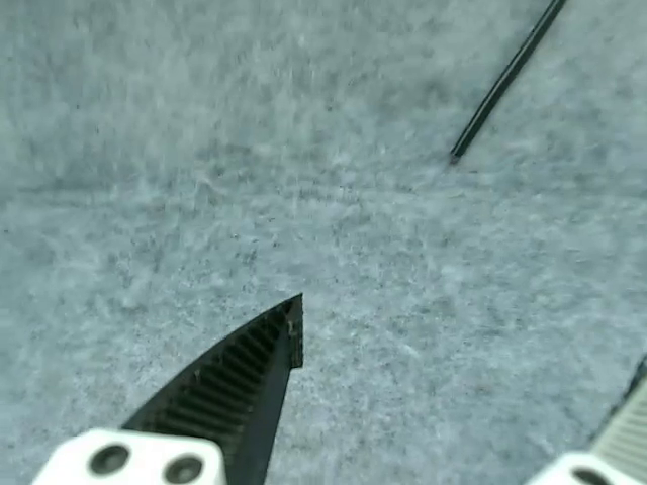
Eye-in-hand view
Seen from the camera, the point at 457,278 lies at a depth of 15.5 centimeters.
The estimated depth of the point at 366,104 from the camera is 15.6 centimeters.
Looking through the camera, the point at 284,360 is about 11.8 centimeters away.
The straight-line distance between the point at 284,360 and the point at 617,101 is 13.3 centimeters.
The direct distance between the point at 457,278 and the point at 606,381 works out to 6.0 centimeters.
